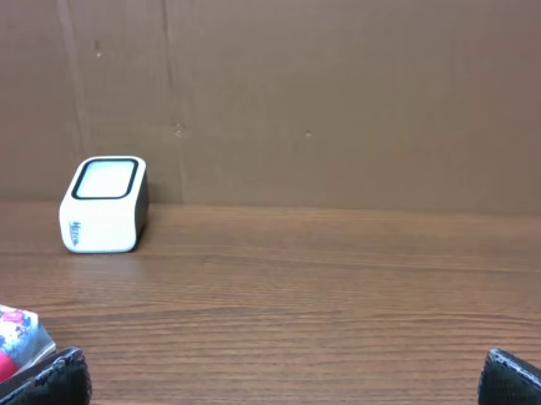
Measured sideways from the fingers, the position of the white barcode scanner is 21.7 centimeters to the left.
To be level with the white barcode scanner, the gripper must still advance 37.7 centimeters.
